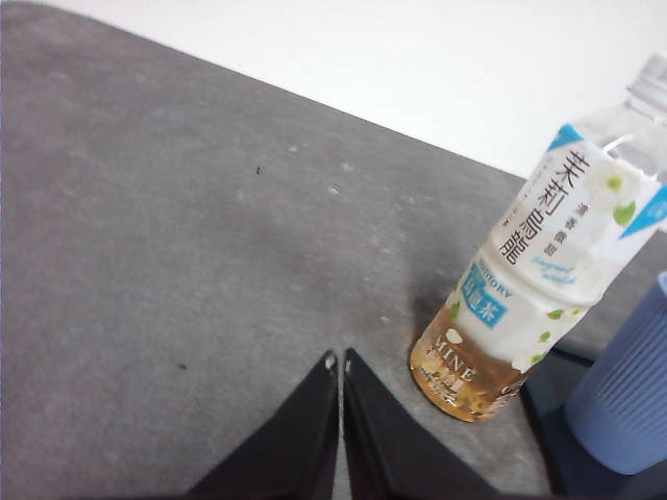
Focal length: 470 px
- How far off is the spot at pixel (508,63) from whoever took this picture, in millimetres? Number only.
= 644
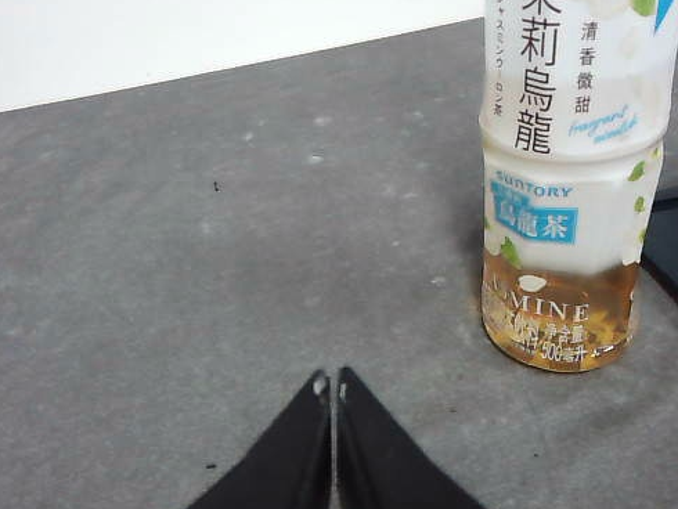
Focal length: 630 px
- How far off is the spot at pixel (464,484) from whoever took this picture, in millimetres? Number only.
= 233
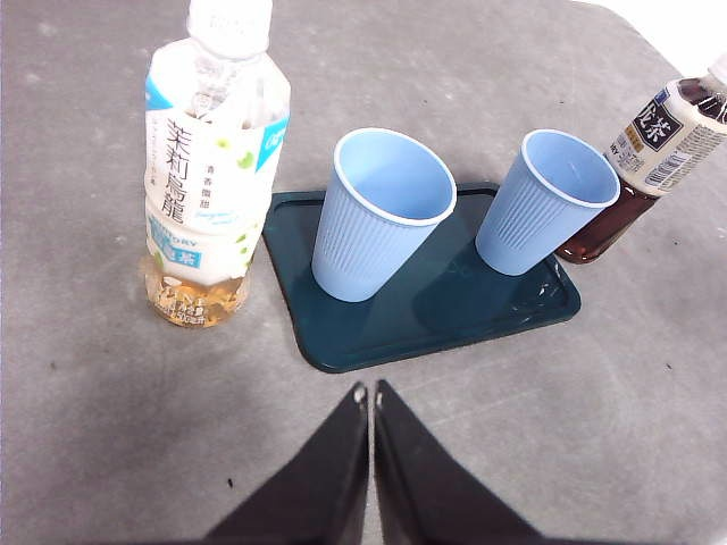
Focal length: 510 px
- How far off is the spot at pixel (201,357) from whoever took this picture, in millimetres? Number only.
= 332
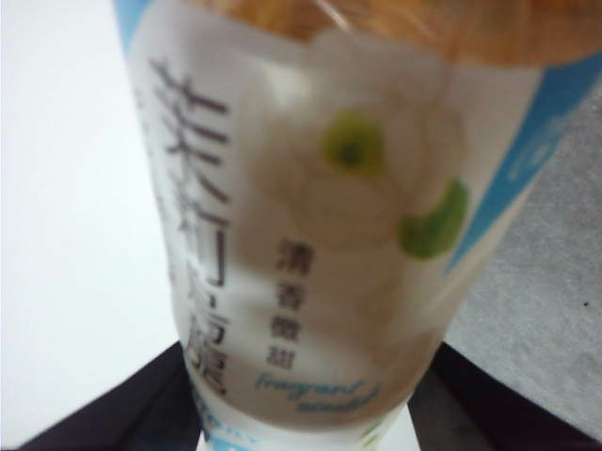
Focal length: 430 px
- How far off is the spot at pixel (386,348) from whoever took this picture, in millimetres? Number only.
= 54
